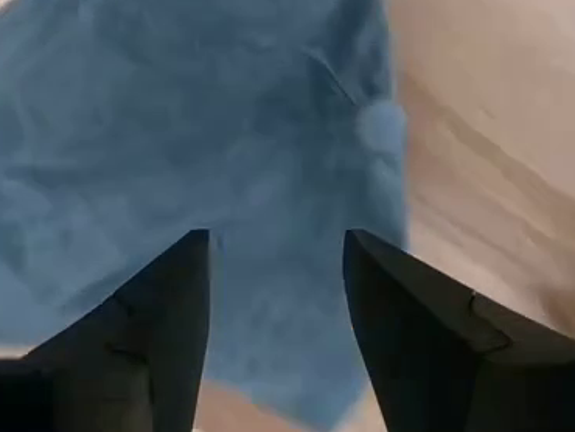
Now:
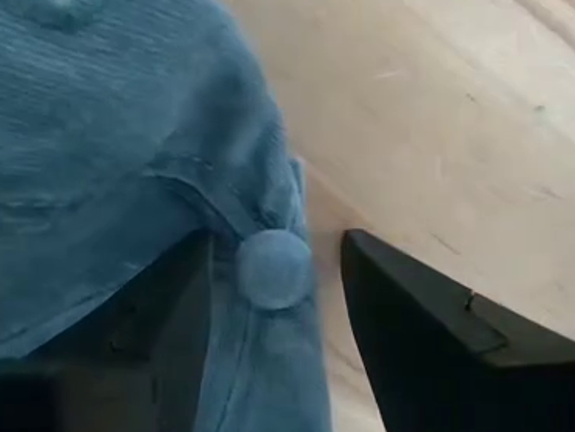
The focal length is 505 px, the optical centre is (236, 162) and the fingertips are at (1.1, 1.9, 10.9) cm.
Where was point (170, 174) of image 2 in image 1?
[316, 56]
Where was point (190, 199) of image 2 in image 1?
[325, 80]
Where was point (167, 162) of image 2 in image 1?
[317, 44]
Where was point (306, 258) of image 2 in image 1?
[405, 125]
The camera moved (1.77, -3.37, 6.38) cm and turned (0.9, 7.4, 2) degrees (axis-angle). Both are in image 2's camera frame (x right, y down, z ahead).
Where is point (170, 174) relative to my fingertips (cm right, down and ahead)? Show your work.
In image 1: (316, 56)
Lens distortion: small
With the camera's turn undone = (316, 56) rotated by (-0.9, -7.4, -2) degrees = (246, 64)
Parallax in y = 64 − 174 = -110 px
Pixels from centre = 64 − 162 = -98 px
Depth = (focal length × move down − pixels from centre × move ahead) ÷ parallax = (505 × (-3.37) − (-98) × 6.38) ÷ (-110) = (-1701.85 − (-625.24)) ÷ (-110) = -1076.61 ÷ (-110) = 9.8 cm
Right of the camera = (x − centre x) × depth ÷ focal length = (170 − 236) × 9.8 ÷ 505 = -1.3 cm
Down from the camera = (y − centre y) × depth ÷ focal length = (174 − 162) × 9.8 ÷ 505 = 0.2 cm
Offset = (right, down, depth) − fingertips = (-1.3, 0.2, 9.8) − (1.1, 1.9, 10.9) = (-2.4, -1.7, -1.1) cm
Between the fingers? no
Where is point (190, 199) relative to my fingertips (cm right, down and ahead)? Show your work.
In image 1: (325, 80)
Lens distortion: small
With the camera's turn undone = (325, 80) rotated by (-0.9, -7.4, -2) degrees = (256, 87)
Parallax in y = 87 − 199 = -112 px
Pixels from centre = 87 − 162 = -75 px
Depth = (focal length × move down − pixels from centre × move ahead) ÷ parallax = (505 × (-3.37) − (-75) × 6.38) ÷ (-112) = (-1701.85 − (-478.5)) ÷ (-112) = -1223.35 ÷ (-112) = 10.9 cm
Right of the camera = (x − centre x) × depth ÷ focal length = (190 − 236) × 10.9 ÷ 505 = -1.0 cm
Down from the camera = (y − centre y) × depth ÷ focal length = (199 − 162) × 10.9 ÷ 505 = 0.8 cm
Offset = (right, down, depth) − fingertips = (-1.0, 0.8, 10.9) − (1.1, 1.9, 10.9) = (-2.1, -1.1, 0.0) cm
Between the fingers? maybe
